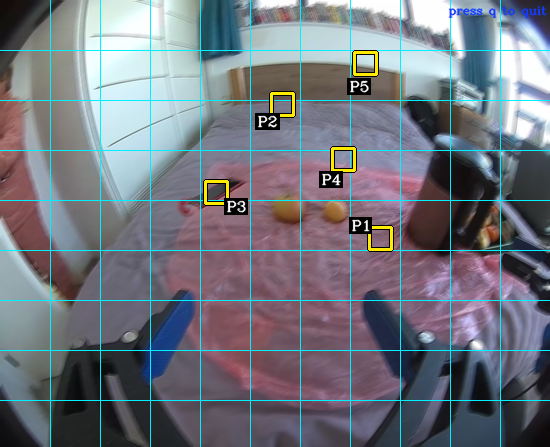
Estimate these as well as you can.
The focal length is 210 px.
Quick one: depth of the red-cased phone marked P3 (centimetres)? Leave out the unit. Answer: 62.1
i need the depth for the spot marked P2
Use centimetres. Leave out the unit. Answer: 139.0
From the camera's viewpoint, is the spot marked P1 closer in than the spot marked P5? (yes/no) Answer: Yes.
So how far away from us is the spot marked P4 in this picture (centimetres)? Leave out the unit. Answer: 72.3
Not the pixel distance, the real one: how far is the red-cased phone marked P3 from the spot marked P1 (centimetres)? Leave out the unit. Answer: 47.4
